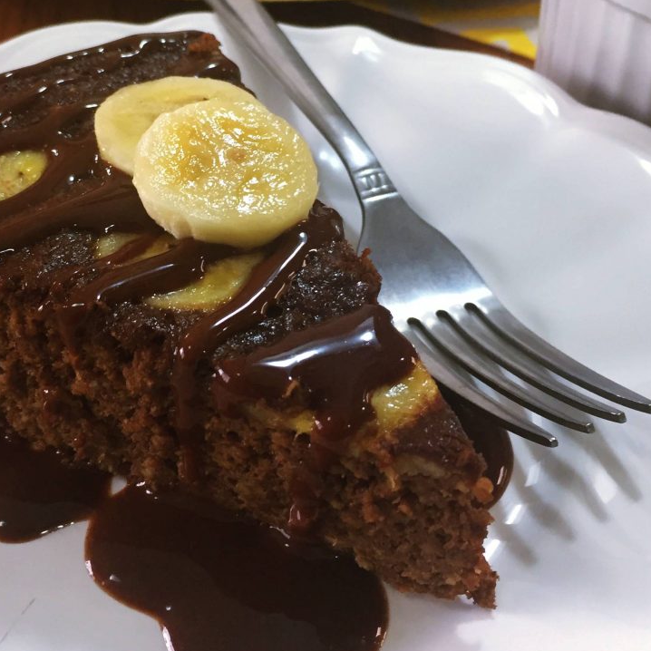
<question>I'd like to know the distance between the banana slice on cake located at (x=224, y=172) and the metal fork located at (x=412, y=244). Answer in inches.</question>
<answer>2.0</answer>
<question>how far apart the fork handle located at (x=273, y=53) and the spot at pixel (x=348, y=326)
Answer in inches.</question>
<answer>4.1</answer>
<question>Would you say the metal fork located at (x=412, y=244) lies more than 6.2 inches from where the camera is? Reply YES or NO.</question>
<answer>YES</answer>
